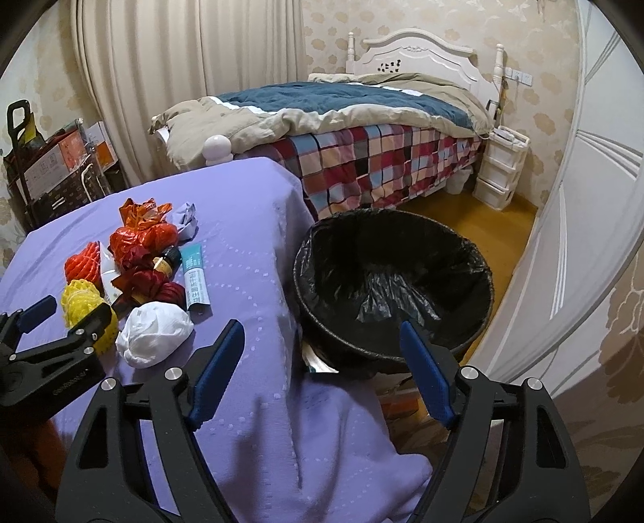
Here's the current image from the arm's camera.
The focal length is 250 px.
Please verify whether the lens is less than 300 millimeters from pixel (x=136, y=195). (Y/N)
N

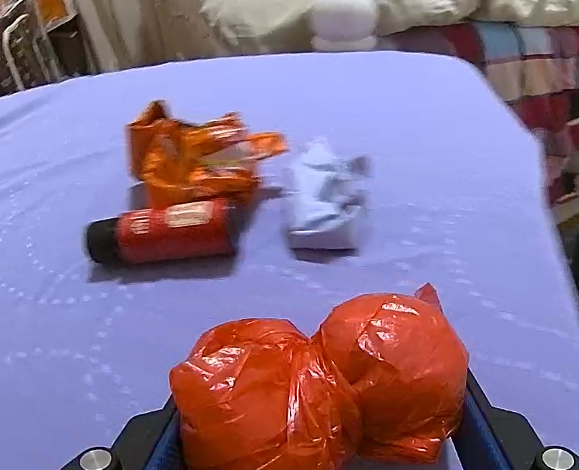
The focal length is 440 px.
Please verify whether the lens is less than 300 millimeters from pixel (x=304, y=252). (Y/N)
Y

